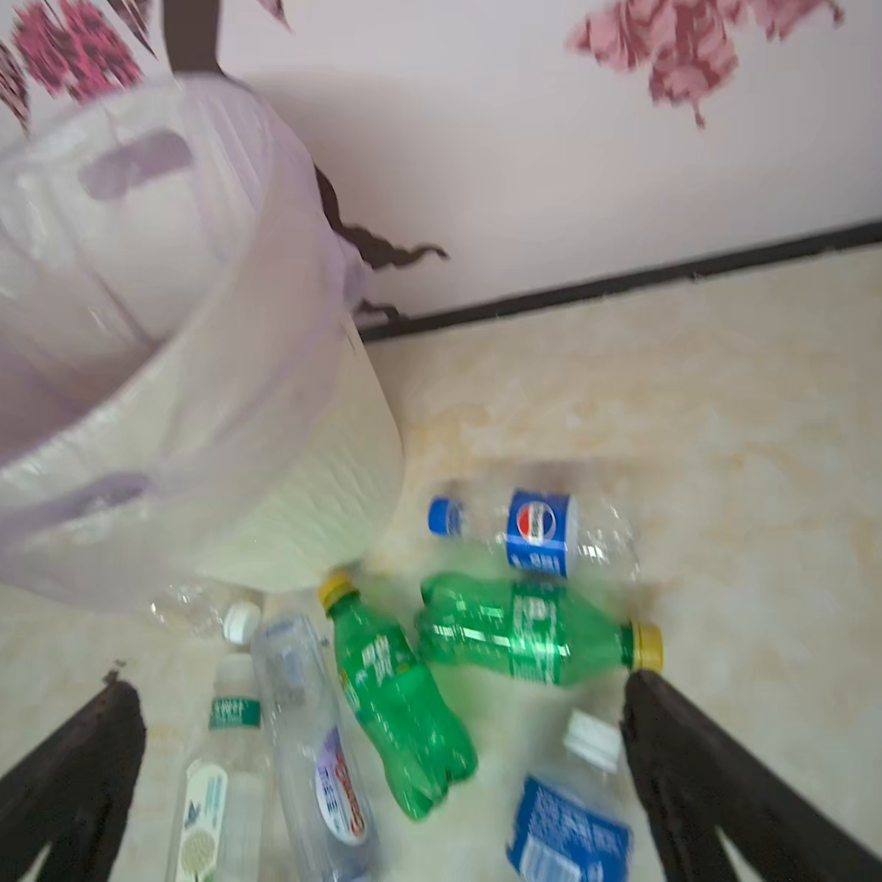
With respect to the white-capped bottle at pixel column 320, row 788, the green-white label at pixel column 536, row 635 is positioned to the right in the frame.
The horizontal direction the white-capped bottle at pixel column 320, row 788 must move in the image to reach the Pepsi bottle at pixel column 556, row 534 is right.
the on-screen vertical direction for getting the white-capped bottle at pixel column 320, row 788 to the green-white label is up
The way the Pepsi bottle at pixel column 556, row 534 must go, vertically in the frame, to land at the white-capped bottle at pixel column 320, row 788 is down.
